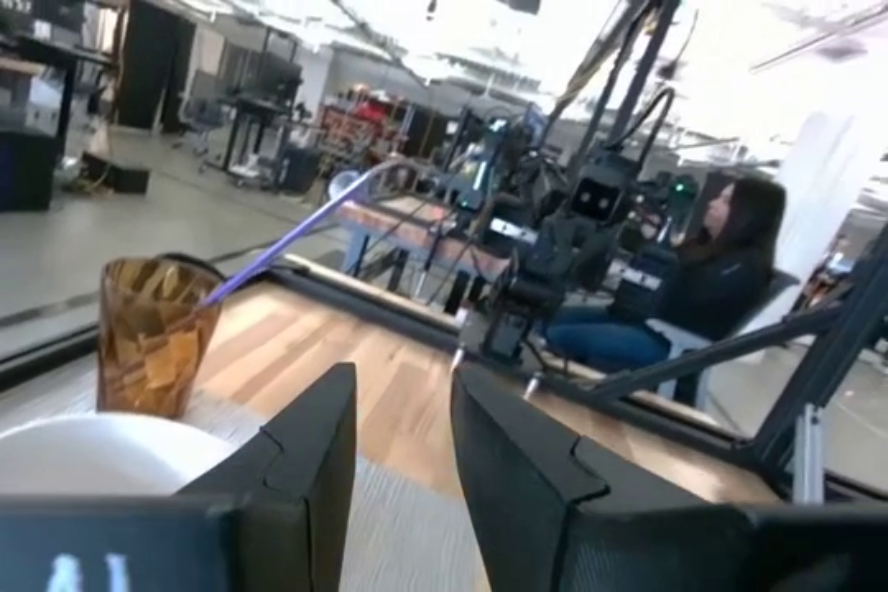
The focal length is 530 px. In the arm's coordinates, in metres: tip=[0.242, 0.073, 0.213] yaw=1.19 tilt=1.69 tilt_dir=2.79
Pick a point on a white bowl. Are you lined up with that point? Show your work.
White bowl: pixel (104, 453)
Going straight down, the gripper lands: below the image
Offset right in the image ~ -0.115 m
Offset up in the image ~ 0.154 m
Image right, in the arm's axes = (cos(yaw), sin(yaw)) = (cos(1.19), sin(1.19)) = (0.372, 0.928)
Image up, in the arm's axes = (-sin(yaw), cos(yaw)) = (-0.928, 0.372)
Move = offset right * image right + offset up * image up = -0.115 * (0.372, 0.928) + 0.154 * (-0.928, 0.372) = (-0.186, -0.049) m
New position = tip + move = (0.242, 0.073) + (-0.186, -0.049) = (0.056, 0.024) m
Distance to move = sqrt((-0.186)**2 + (-0.049)**2) = 0.192 m
Lined up (within 0.02 m)? 0.192 >= 0.02, so no
